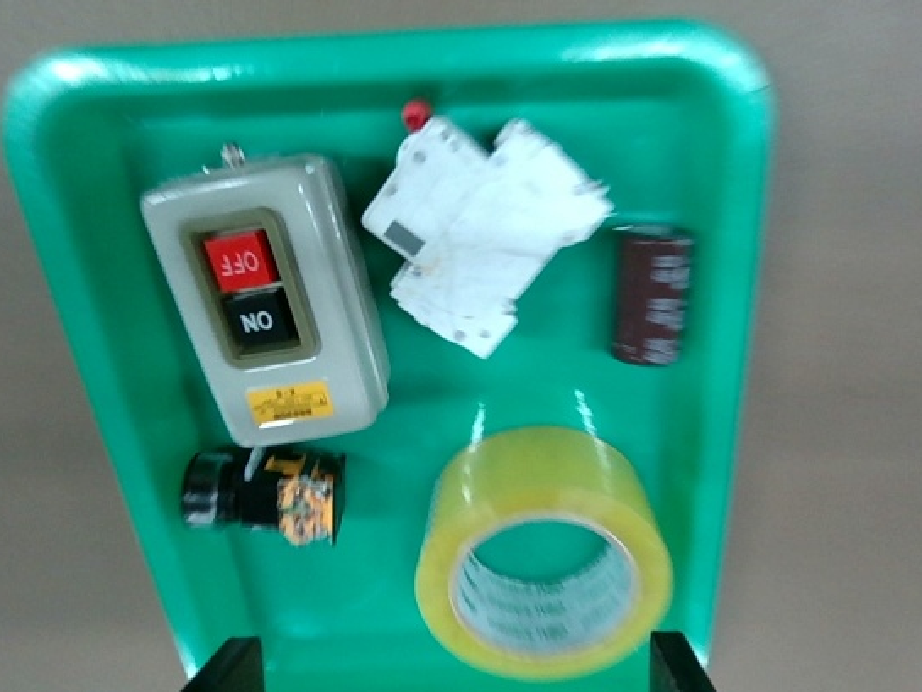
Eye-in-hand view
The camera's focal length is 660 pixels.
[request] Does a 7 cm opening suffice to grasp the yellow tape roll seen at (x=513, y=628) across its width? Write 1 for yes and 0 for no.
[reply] 0
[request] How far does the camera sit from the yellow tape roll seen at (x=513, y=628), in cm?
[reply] 31.6 cm
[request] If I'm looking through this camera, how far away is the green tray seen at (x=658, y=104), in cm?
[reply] 24.1 cm
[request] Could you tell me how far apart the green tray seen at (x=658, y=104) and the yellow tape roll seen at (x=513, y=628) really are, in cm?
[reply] 23.8 cm
